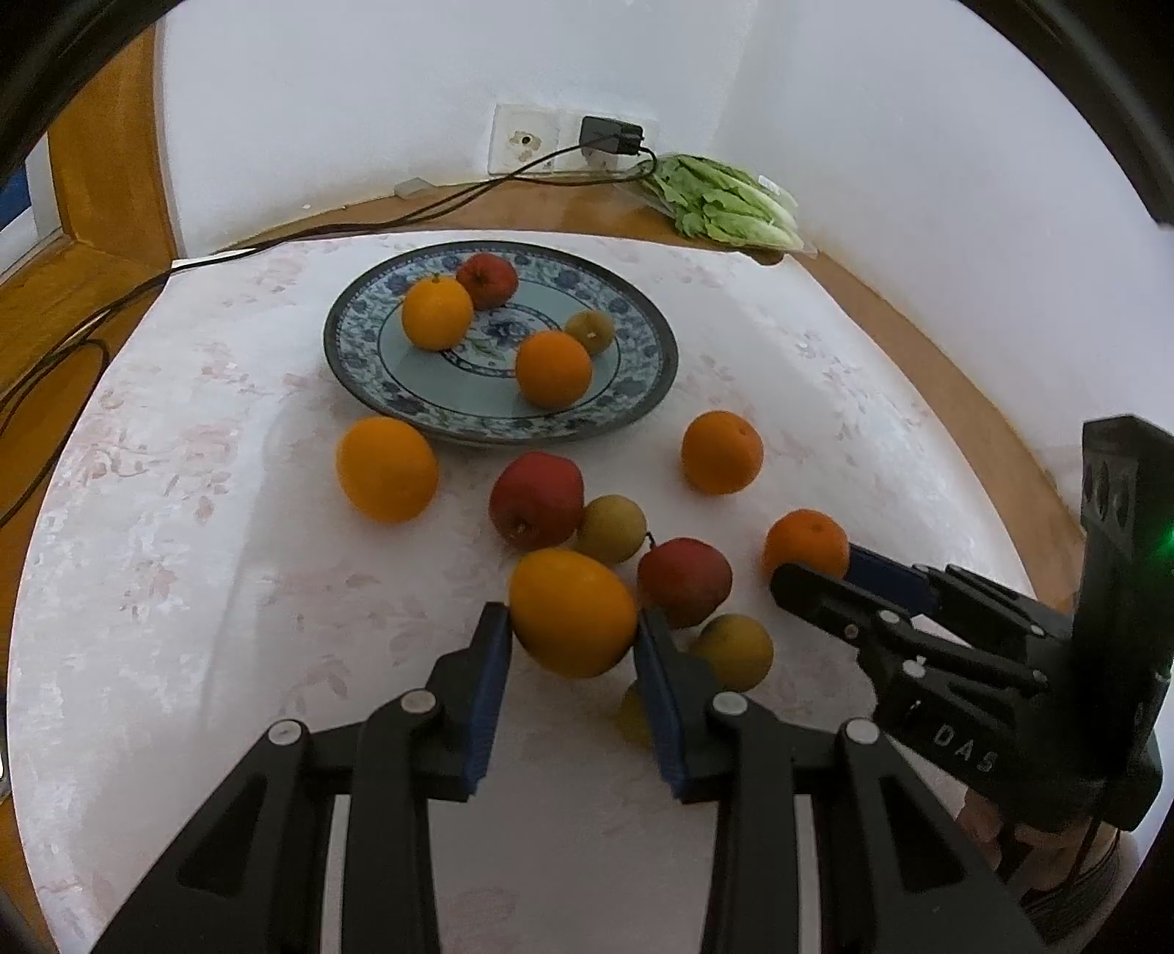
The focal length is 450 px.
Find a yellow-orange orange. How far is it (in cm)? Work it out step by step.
Pixel: (573, 623)
Edges: (509, 581), (631, 647)
Span in pixels = √((631 - 509)² + (647 - 581)²) = 139 px
Real span ≈ 3.5 cm
Distance = focal length · real span / span in pixels = 450 · 3.5 / 139 = 11.3 cm
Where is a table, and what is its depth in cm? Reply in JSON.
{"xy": [184, 588], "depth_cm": 11.6}
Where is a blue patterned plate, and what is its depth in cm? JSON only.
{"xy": [632, 388], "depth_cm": 20.3}
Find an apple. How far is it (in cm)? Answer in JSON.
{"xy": [486, 280], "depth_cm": 20.5}
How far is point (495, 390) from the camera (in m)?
0.19
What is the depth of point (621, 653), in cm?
10.9
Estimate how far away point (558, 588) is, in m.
0.11
